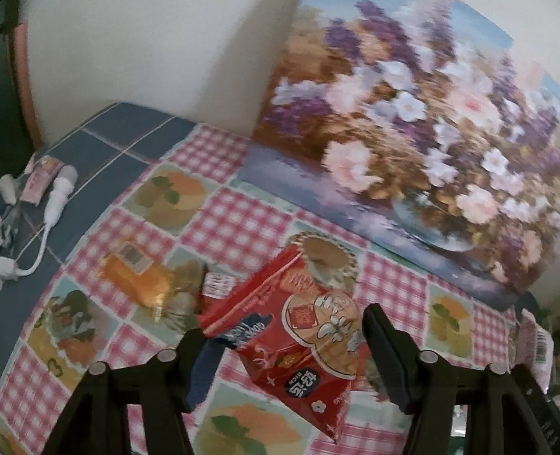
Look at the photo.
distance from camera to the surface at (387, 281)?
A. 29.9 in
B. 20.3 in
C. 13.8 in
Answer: C
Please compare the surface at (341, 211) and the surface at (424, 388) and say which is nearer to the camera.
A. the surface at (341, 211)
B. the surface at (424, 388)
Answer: B
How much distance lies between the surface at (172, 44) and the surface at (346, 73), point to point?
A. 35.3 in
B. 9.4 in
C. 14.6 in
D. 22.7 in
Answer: C
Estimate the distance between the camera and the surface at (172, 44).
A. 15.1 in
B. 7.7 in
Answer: A
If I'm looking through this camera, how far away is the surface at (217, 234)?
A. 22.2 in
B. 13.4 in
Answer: B
